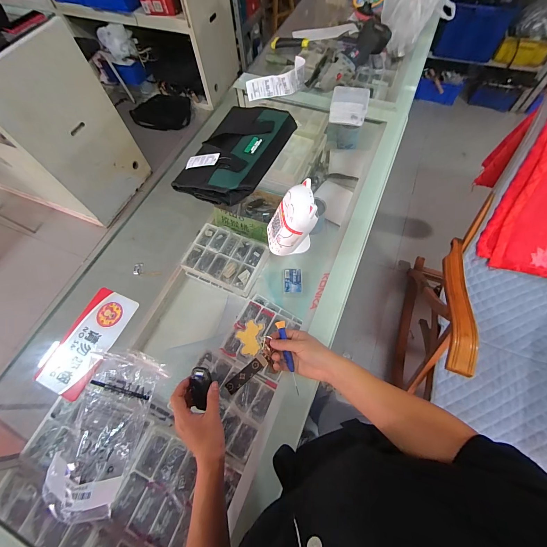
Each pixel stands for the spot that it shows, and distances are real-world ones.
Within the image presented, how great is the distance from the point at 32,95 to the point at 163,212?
3.130ft

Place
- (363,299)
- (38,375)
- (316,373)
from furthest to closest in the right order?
(363,299) > (38,375) > (316,373)

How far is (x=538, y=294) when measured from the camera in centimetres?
99.2

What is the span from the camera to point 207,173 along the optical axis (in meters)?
0.627

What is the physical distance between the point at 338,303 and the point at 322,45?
118.5 cm

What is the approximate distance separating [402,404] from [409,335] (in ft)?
3.622

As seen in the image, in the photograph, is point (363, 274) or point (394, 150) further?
point (363, 274)

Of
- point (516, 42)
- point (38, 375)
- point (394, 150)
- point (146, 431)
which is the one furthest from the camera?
point (516, 42)

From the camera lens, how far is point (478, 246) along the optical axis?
0.995 meters

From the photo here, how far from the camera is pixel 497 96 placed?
6.215 ft

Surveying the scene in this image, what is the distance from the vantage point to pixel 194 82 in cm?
216.8

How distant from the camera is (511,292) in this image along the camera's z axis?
3.344 feet

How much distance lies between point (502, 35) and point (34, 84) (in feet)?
8.692

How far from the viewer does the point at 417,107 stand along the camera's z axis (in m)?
2.060

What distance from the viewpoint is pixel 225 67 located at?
2112 mm

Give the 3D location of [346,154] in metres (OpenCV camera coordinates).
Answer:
(0.281, -0.457, 1.007)

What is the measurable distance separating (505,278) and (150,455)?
1.303 meters

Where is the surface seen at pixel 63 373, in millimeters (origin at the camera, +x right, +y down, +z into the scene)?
(-387, 184, 483)

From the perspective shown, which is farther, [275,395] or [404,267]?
[404,267]

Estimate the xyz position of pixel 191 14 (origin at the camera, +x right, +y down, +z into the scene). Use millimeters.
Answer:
(-513, -1611, 1635)

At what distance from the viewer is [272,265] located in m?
0.891

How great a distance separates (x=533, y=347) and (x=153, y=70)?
294.9cm

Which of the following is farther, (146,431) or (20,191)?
(20,191)
